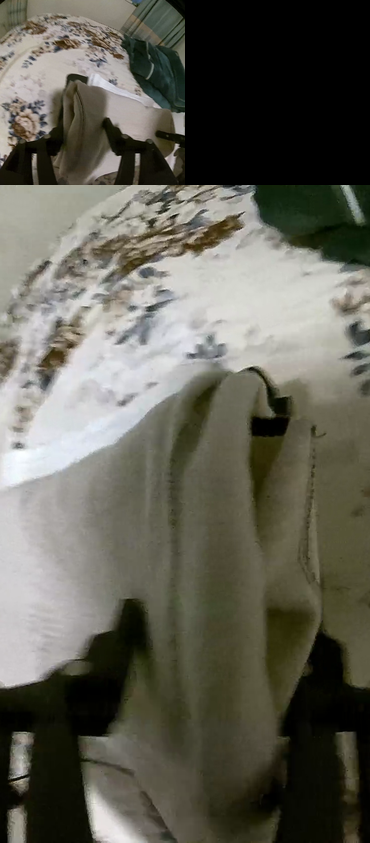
Input: How far is the soft floral bedspread @ (27, 71) from where the picture was taken? (Unit: cm) Digits only.
Output: 29.6
Input: Distance of the point at (79, 36) from the lens? (Unit: cm) Digits only.
Output: 52.7
Input: From where this photo was taken, how far away is the point at (59, 24)? (Unit: cm) Digits only.
Output: 52.8
Input: Which is further into the scene, the point at (39, 105) or the point at (52, 49)?
Output: point at (52, 49)
